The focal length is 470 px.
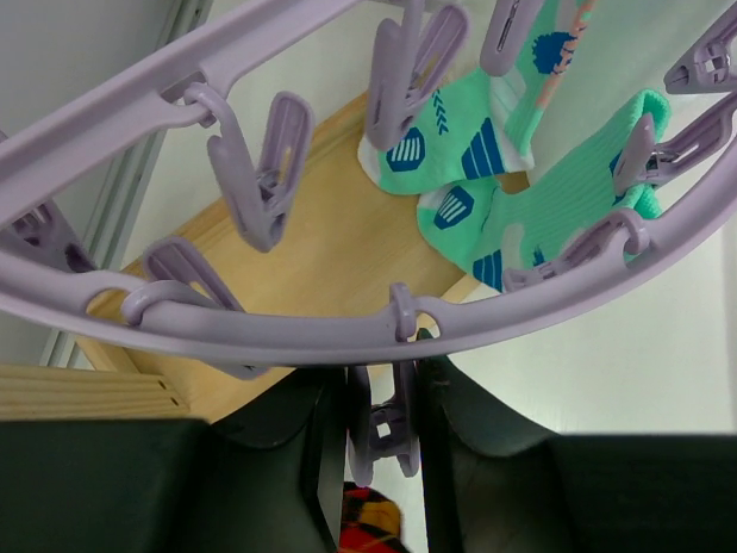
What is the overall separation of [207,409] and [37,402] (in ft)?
0.728

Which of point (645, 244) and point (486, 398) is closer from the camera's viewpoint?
point (486, 398)

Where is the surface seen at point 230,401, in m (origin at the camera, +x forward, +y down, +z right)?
(0.471, 0.126, -0.140)

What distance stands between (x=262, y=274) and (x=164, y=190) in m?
0.153

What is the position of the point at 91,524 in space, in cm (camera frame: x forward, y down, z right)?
(3.1, 1.6, -1.8)

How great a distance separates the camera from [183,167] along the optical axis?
534 millimetres

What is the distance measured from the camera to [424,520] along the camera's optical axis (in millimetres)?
451

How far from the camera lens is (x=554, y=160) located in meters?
0.380

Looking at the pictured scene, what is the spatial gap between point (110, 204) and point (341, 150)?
0.281 metres

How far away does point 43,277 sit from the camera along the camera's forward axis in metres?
0.090

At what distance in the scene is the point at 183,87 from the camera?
0.095m

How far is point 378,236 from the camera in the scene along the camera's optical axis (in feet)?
1.688

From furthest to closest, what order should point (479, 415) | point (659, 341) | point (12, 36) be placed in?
point (659, 341) > point (12, 36) > point (479, 415)

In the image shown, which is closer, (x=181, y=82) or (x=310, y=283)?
(x=181, y=82)

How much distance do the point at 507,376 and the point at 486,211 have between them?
0.575 ft

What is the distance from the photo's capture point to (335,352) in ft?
0.331

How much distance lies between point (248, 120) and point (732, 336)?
60.1 centimetres

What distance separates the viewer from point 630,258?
0.373 ft

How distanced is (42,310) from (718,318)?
0.617m

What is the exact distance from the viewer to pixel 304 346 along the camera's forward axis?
99mm

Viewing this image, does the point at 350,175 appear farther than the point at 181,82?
Yes

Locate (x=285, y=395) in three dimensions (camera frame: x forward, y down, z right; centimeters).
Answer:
(9.3, 2.4, -1.7)

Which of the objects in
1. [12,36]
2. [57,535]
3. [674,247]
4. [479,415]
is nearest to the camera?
[57,535]
